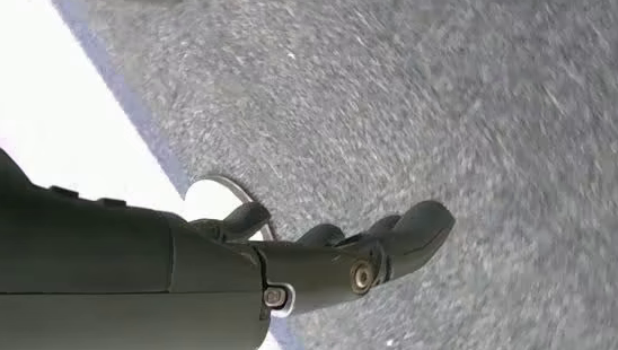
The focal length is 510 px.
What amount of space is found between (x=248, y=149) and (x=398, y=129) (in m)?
0.387

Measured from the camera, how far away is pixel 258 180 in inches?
43.20

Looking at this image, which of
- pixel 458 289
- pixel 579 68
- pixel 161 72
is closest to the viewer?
pixel 579 68

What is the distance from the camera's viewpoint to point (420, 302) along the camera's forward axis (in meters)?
0.921

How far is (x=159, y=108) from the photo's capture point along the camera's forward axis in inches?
49.80

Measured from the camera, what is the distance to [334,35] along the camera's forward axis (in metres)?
0.838

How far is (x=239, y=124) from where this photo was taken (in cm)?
107.9

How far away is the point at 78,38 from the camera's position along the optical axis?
1376 millimetres

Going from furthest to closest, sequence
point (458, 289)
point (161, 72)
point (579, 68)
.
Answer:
1. point (161, 72)
2. point (458, 289)
3. point (579, 68)

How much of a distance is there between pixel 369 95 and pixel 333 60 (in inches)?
3.54

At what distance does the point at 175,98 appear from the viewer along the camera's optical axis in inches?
47.54

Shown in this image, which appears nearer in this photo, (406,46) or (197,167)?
(406,46)

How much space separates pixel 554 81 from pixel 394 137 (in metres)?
0.262

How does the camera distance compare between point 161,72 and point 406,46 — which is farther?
point 161,72

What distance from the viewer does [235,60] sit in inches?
40.25

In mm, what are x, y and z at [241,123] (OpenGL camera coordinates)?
(-143, 109, -1073)

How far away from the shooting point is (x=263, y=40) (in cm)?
95.1

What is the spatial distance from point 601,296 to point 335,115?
1.624 ft

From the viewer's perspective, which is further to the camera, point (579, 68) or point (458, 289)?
point (458, 289)

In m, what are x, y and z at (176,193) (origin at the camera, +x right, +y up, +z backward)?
(-0.349, -0.049, -1.331)

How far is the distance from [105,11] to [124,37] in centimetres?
8.9

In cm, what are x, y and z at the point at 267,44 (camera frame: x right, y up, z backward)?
(-7.8, 24.5, -94.7)

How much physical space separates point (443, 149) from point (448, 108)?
0.065 meters
